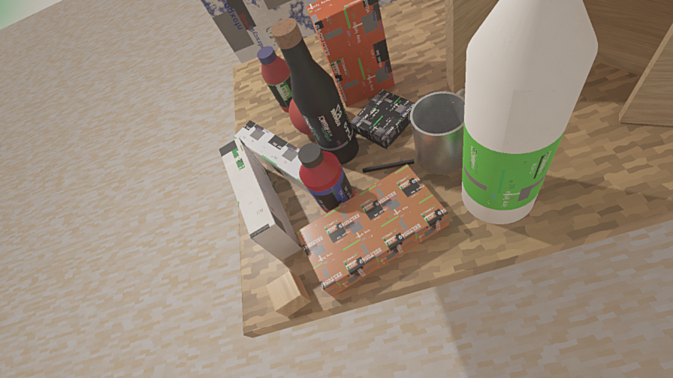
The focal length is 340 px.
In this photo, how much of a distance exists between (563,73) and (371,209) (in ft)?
0.873

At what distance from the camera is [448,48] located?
1.579 ft

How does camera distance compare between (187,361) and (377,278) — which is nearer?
(377,278)

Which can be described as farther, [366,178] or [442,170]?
[366,178]

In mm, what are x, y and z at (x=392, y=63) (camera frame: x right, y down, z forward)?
(104, -234, 632)

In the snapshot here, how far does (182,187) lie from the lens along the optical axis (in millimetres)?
1914

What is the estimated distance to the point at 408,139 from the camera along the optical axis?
1.755 ft

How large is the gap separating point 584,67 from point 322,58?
53.7cm

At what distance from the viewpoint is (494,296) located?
1.189m

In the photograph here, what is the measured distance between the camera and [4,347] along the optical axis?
1.712 m

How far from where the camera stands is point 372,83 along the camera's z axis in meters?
0.583

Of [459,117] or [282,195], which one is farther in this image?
[282,195]

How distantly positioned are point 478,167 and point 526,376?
1027 mm

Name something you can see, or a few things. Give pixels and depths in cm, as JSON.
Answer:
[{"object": "bottle", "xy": [324, 177], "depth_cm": 43.2}, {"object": "box", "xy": [258, 201], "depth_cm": 44.5}]

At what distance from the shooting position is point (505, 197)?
371 millimetres

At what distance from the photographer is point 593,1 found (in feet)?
1.796

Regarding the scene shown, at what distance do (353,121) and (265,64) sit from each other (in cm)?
17.4

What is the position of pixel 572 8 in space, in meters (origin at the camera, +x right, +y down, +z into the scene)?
(0.149, -0.114, 0.214)
